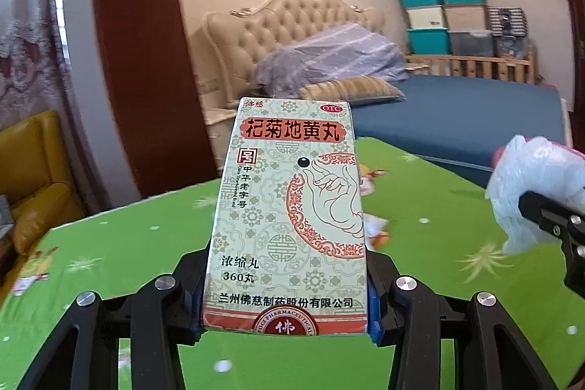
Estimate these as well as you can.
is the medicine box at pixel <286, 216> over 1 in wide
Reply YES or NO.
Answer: YES
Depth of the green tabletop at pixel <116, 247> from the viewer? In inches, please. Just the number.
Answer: 14.8
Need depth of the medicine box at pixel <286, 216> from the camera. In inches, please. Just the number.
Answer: 3.6
